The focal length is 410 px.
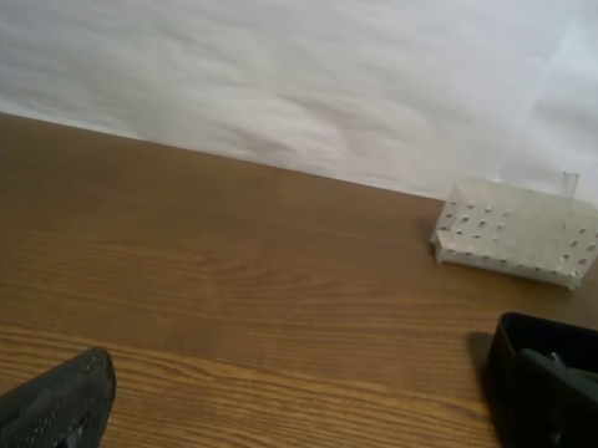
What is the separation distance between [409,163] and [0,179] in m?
0.537

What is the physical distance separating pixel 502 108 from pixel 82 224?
0.562 meters

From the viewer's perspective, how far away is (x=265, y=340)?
1.089ft

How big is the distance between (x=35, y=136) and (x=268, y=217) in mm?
364

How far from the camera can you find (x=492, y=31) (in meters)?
0.522

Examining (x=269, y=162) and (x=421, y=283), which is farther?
(x=269, y=162)

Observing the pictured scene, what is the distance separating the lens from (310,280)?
41.0cm

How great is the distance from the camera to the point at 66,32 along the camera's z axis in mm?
562

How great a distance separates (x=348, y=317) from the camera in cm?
37.2

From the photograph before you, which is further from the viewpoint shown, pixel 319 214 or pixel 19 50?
pixel 19 50

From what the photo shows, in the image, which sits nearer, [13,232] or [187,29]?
[13,232]

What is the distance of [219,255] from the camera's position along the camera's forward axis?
1.373 ft

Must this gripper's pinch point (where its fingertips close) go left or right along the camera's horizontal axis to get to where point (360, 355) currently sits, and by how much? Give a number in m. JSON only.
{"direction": "right", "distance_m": 0.049}

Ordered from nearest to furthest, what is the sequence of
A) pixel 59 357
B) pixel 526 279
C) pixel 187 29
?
pixel 59 357
pixel 526 279
pixel 187 29

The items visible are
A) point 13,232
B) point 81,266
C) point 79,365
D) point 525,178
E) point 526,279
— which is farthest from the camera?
point 525,178

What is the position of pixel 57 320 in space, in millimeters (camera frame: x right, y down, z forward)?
(-185, 74, 312)

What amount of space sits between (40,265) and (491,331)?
16.67 inches

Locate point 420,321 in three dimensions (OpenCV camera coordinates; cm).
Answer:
(11.7, 9.4, 38.4)

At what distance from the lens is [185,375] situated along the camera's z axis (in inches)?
11.39

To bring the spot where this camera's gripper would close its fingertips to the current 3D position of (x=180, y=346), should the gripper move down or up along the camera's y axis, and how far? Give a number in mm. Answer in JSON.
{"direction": "down", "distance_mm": 58}

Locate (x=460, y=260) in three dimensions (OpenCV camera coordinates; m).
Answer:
(0.195, 0.044, 0.482)

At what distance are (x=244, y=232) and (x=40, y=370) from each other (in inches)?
9.41

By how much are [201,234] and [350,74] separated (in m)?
0.307

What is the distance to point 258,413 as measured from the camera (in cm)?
27.4

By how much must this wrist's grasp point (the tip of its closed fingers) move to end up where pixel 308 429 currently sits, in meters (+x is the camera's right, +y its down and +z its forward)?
(0.004, 0.103, 0.174)

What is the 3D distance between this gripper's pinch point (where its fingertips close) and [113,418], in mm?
215

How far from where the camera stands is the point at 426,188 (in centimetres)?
64.0
